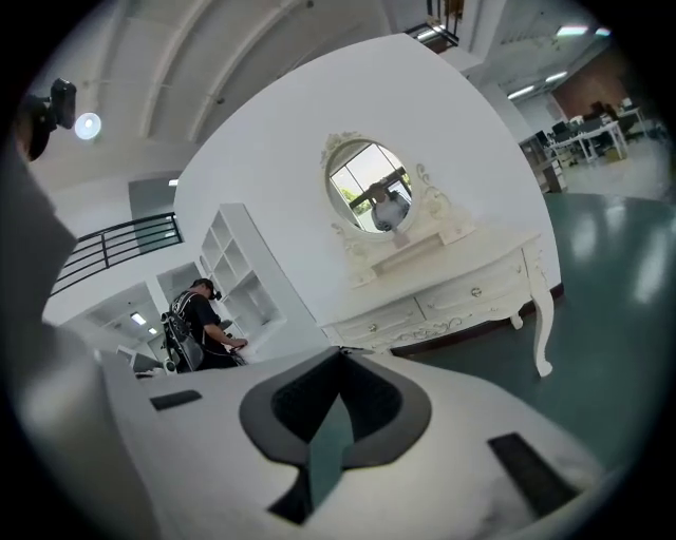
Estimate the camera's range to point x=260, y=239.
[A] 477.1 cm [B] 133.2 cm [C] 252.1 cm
B
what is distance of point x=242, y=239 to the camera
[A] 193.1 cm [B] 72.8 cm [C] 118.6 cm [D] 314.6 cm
C
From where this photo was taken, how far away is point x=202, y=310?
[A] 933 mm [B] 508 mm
A
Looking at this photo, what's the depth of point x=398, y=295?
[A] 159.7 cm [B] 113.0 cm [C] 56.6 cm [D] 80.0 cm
C
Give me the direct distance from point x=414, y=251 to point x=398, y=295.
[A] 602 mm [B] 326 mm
B
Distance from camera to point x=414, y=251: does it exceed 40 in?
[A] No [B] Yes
A
